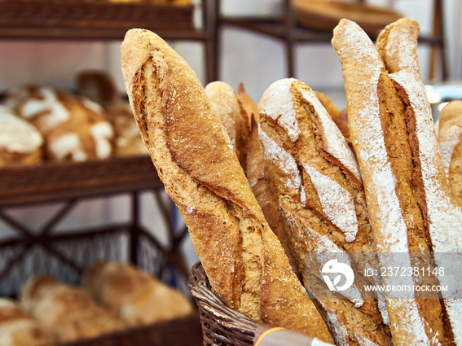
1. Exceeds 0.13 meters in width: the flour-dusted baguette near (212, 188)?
No.
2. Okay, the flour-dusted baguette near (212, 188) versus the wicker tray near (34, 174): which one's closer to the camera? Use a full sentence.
In the comparison between the flour-dusted baguette near (212, 188) and the wicker tray near (34, 174), the closer to the camera is the flour-dusted baguette.
